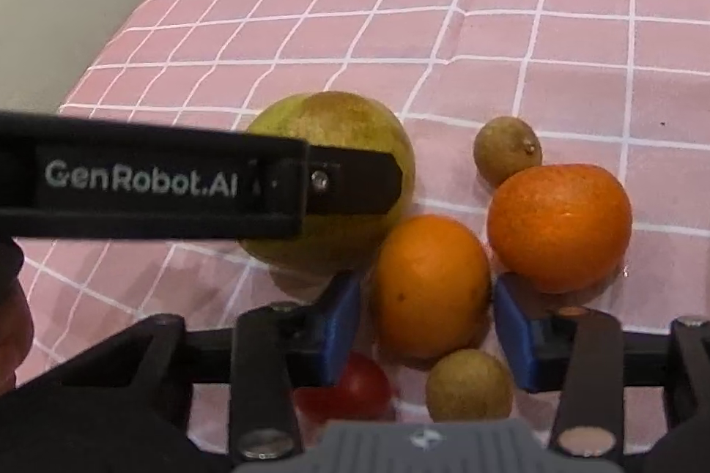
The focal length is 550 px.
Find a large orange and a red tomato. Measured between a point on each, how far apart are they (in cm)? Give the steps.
Large orange: pixel (559, 222), depth ≈ 15.1 cm
Red tomato: pixel (360, 397), depth ≈ 15.2 cm
Gap across the image ≈ 7.8 cm
Depth gap = 15.2 - 15.1 = 0.1 cm
Total distance = sqrt(gap across the image^2 + depth gap^2) = sqrt(7.8^2 + 0.1^2) = 7.8 cm
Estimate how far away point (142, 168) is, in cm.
8.2
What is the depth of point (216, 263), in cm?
22.0
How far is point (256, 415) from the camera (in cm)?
6.3
